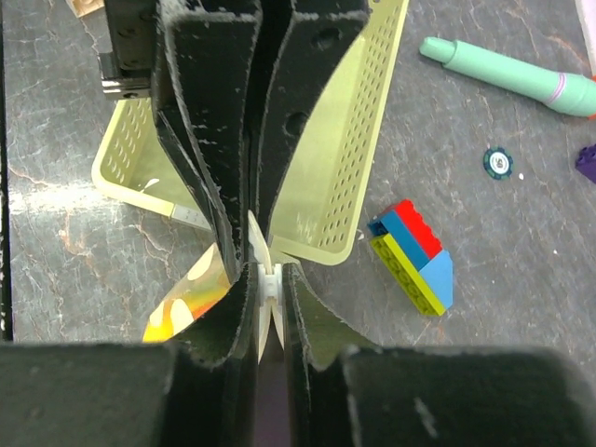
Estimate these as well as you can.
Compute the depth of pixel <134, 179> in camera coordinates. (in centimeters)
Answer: Looks like 36.8 centimeters.
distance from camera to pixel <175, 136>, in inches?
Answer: Maybe 6.0 inches.
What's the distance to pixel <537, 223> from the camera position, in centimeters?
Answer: Close to 49.1 centimeters.
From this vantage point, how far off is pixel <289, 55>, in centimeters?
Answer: Around 10.2 centimeters.
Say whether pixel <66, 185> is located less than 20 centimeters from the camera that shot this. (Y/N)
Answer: N.
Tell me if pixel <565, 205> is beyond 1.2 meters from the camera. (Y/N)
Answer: N.
